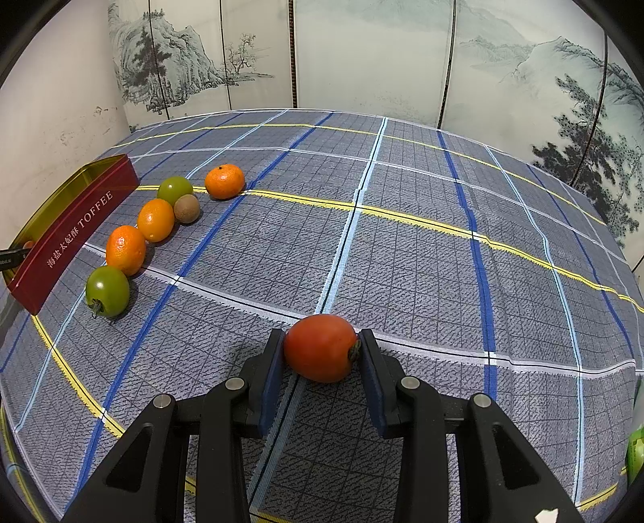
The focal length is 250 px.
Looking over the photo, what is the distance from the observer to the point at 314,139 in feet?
1.019

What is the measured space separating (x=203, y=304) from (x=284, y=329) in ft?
0.183

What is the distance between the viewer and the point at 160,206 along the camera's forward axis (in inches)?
6.60

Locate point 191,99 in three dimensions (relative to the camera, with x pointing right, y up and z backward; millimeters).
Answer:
(-695, 946, -963)

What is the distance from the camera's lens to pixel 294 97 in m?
0.706

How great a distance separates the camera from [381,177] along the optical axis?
23.7 cm

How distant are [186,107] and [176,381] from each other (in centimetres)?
148.7

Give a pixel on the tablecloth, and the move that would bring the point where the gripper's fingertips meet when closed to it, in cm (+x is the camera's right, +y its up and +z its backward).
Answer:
[403,241], offset (6.1, 6.0, -4.7)

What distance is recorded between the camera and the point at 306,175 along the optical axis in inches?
9.49

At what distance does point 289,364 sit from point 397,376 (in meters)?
0.051

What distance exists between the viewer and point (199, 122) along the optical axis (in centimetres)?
44.2

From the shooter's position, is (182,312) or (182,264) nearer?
(182,312)

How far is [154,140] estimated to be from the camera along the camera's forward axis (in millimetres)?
405

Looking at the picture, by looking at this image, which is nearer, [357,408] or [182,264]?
[357,408]

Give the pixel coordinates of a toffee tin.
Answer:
[77, 229]

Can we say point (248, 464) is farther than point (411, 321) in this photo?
No

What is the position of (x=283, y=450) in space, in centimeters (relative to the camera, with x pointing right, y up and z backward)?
(-1.7, -8.1, -9.2)

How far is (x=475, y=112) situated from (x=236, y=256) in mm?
797

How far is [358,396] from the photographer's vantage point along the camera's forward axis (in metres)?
0.109
